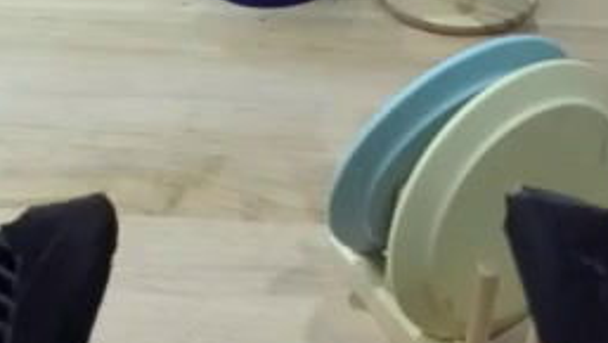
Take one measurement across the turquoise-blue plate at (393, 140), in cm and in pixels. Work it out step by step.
Real size ≈ 10.0 cm
Edges: (331, 232), (516, 36)
Apparent size = √((516 - 331)² + (232 - 36)²) = 270 px
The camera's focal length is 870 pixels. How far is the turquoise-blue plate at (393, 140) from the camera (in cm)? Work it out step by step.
Distance from the camera = focal length · real size / apparent size = 870 · 10.0 / 270 = 32.2 cm
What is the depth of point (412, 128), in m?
0.300
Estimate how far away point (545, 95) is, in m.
0.289
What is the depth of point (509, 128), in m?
0.283
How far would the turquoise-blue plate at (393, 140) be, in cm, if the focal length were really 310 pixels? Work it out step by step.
Distance from the camera = focal length · real size / apparent size = 310 · 10.0 / 270 = 11.5 cm
